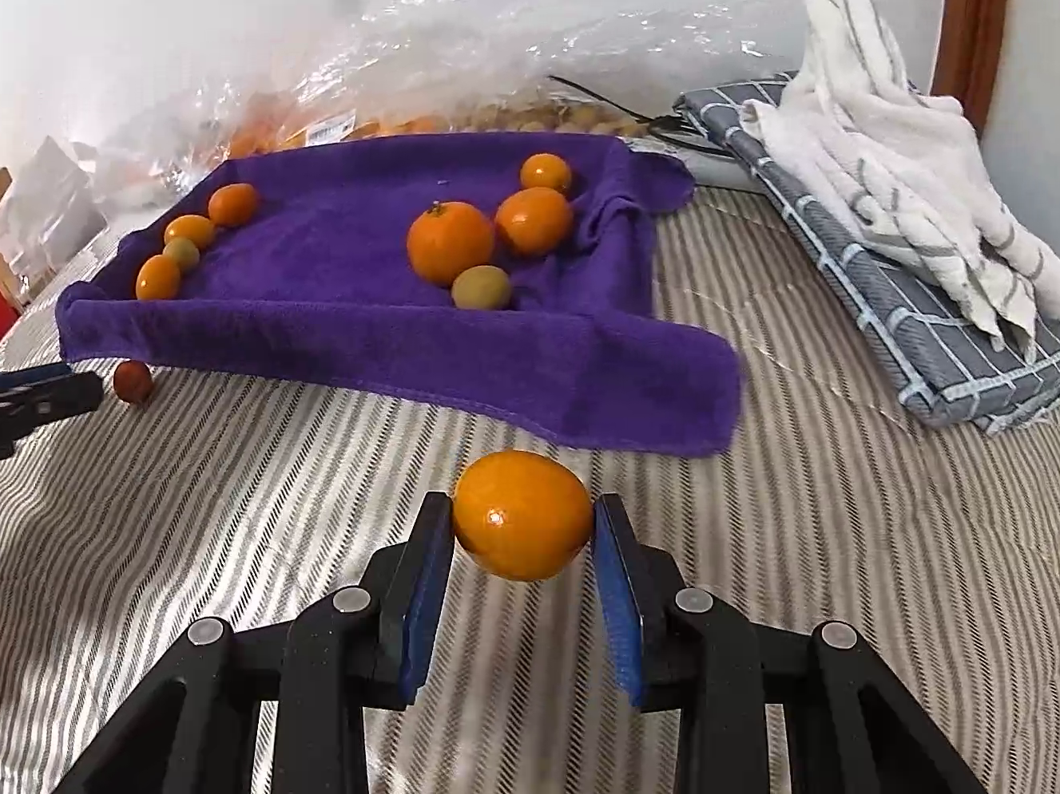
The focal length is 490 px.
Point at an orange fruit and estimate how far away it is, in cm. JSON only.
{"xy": [523, 514], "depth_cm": 9.8}
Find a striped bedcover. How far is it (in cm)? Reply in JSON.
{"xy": [832, 557], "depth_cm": 13.2}
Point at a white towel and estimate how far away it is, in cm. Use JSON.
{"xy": [904, 158], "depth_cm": 18.1}
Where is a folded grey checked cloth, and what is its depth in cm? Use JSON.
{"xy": [936, 333], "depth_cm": 16.4}
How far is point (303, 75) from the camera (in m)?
0.418
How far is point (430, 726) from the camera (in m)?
0.108
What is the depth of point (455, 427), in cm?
18.1
